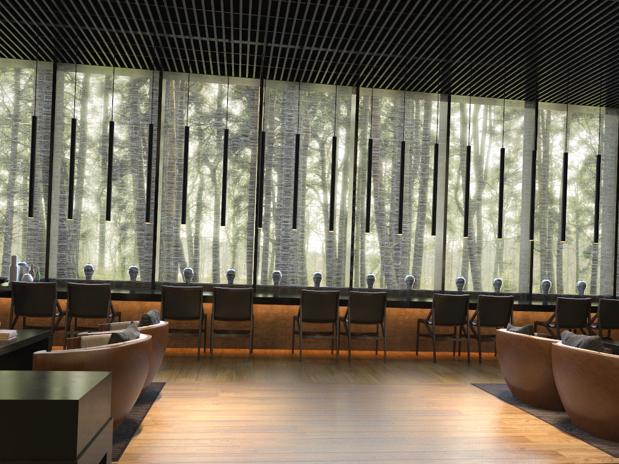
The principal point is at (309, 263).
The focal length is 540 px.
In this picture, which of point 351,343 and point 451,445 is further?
point 351,343

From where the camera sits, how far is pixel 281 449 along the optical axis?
317 centimetres

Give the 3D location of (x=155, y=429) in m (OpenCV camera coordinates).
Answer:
(-1.00, 1.07, 3.46)

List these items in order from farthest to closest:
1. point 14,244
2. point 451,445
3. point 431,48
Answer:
point 14,244
point 431,48
point 451,445

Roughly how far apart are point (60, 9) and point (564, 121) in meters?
7.64

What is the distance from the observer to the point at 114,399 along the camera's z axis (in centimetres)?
315

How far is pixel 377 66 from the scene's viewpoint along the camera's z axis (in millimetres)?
7659

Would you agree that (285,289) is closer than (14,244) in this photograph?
Yes

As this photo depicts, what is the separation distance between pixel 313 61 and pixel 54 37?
3400mm

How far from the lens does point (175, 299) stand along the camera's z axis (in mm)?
6068

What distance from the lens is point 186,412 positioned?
3892mm

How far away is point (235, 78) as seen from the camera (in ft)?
26.8

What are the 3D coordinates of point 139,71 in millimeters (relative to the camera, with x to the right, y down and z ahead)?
(-2547, -2877, 8009)

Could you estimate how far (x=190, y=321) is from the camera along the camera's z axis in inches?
269

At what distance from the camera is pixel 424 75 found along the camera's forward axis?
25.6ft

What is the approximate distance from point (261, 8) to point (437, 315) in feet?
14.0

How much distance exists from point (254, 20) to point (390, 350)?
4.60 meters

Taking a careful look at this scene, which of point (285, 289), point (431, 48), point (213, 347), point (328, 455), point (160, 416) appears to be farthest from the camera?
point (285, 289)

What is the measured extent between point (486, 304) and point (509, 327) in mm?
1922

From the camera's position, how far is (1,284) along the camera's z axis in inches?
248

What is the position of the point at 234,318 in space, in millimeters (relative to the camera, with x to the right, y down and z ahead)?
(-871, 630, 6196)

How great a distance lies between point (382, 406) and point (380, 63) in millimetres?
5122

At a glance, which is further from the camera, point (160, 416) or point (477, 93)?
point (477, 93)
